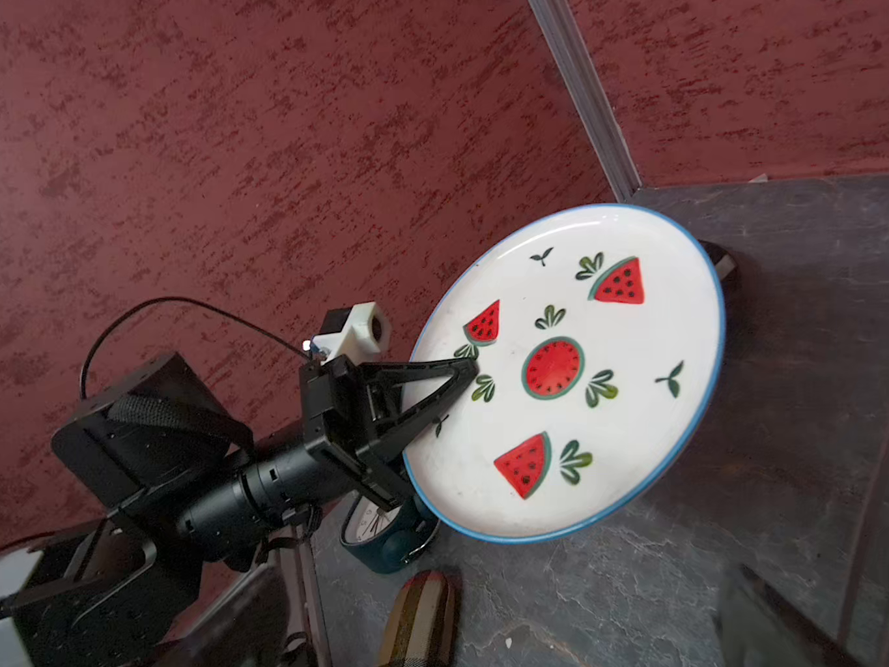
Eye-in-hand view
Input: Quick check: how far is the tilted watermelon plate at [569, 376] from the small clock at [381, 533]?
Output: ~28.0 cm
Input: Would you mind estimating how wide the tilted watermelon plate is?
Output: ~19.8 cm
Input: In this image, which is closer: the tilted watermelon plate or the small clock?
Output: The tilted watermelon plate
